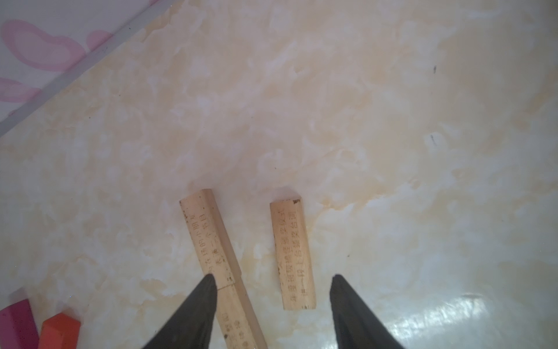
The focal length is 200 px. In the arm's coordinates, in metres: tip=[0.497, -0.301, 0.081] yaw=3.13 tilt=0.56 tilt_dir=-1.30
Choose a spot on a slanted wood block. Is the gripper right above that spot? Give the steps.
Slanted wood block: at (235, 314)
Where the gripper would land: (285, 250)
Gap right in the picture ≈ -0.040 m
Gap up in the picture ≈ -0.047 m
Picture right, in the arm's axes = (cos(yaw), sin(yaw)) = (cos(3.13), sin(3.13)) = (-1.000, 0.012)
Picture up, in the arm's axes = (-sin(yaw), cos(yaw)) = (-0.012, -1.000)
Move = gap right · picture right + gap up · picture up = -0.040 · (-1.000, 0.012) + (-0.047) · (-0.012, -1.000) = (0.041, 0.047) m
Target = tip + move = (0.497, -0.301) + (0.041, 0.047) = (0.538, -0.254) m
Distance to move = √(0.041² + 0.047²) = 0.062 m
Lined up (within 0.02 m)? 0.062 ≥ 0.02, so no
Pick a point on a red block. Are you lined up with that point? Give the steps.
Red block: at (61, 327)
Where the gripper would land: (285, 250)
Gap right in the picture ≈ -0.223 m
Gap up in the picture ≈ -0.084 m
Picture right, in the arm's axes = (cos(yaw), sin(yaw)) = (cos(3.13), sin(3.13)) = (-1.000, 0.012)
Picture up, in the arm's axes = (-sin(yaw), cos(yaw)) = (-0.012, -1.000)
Move = gap right · picture right + gap up · picture up = -0.223 · (-1.000, 0.012) + (-0.084) · (-0.012, -1.000) = (0.224, 0.081) m
Target = tip + move = (0.497, -0.301) + (0.224, 0.081) = (0.721, -0.220) m
Distance to move = √(0.224² + 0.081²) = 0.238 m
Lined up (within 0.02 m)? 0.238 ≥ 0.02, so no
